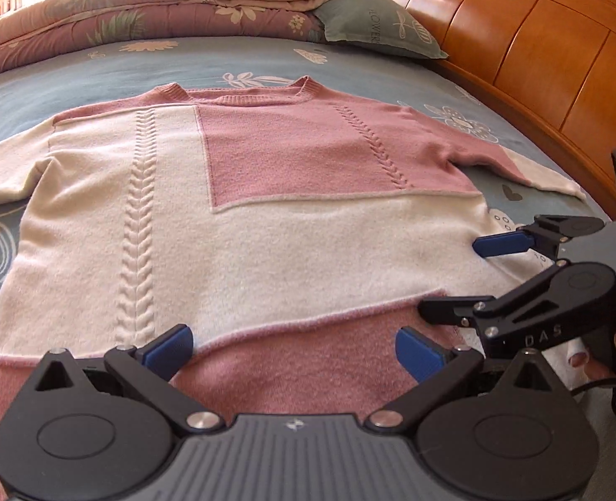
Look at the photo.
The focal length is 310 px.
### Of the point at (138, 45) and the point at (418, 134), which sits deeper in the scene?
point at (138, 45)

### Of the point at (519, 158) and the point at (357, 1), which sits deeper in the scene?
point at (357, 1)

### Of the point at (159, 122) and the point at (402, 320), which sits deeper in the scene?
point at (159, 122)

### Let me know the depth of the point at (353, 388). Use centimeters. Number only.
15.0

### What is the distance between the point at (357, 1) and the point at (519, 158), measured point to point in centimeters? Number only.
71.1

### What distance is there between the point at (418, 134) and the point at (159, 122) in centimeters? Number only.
31.6

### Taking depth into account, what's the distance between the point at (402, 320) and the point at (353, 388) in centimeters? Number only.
5.4

